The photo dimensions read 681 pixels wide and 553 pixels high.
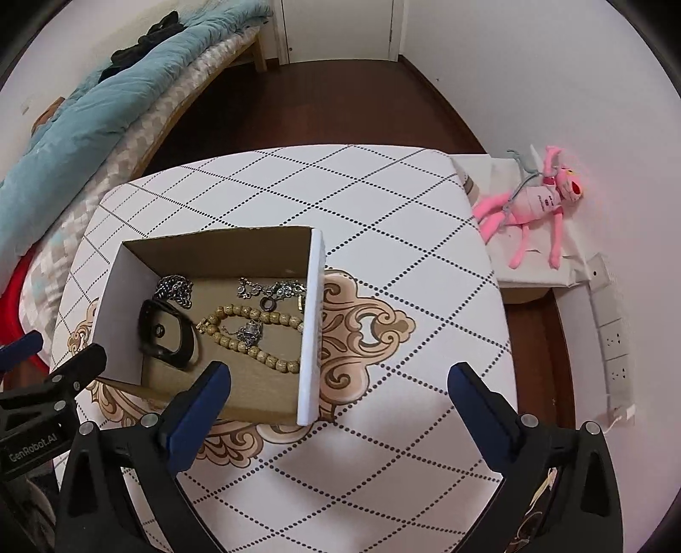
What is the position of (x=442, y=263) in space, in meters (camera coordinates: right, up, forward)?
(0.098, 0.024, 0.232)

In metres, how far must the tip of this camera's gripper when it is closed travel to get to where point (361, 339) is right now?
0.078

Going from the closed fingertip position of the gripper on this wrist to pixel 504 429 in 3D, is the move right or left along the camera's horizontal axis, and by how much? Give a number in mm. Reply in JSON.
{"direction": "right", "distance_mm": 51}

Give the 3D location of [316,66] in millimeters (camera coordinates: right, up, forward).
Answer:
(-163, 1609, 1390)

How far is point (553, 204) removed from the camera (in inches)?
18.52

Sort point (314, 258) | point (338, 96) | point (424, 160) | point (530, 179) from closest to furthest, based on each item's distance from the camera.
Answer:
point (314, 258), point (424, 160), point (530, 179), point (338, 96)

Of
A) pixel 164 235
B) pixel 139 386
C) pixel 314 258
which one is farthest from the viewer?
pixel 164 235

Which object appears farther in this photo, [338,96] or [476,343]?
[338,96]

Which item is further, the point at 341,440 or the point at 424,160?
the point at 424,160

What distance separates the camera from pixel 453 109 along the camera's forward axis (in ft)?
3.267

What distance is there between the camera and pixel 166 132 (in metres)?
0.512

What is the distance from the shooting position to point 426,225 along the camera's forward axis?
0.249m

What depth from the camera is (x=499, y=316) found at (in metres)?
0.210

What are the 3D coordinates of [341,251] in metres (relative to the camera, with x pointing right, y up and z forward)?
(0.003, 0.035, 0.238)

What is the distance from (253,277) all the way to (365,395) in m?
0.137

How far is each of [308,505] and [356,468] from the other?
1.99 inches

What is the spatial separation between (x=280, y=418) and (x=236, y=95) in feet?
5.908

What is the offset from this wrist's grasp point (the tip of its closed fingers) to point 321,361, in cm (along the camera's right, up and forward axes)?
(-1.4, -2.0, 6.9)

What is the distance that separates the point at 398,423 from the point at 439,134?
125.3 cm

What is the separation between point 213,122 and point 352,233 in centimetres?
137.9

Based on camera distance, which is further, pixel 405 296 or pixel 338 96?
pixel 338 96

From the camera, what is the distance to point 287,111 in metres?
1.089

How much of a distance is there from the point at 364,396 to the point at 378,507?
0.096 metres

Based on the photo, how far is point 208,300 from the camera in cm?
21.7

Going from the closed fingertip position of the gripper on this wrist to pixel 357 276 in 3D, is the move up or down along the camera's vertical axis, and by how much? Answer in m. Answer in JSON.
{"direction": "up", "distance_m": 0.048}

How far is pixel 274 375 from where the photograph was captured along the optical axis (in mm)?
192

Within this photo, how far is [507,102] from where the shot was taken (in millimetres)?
596
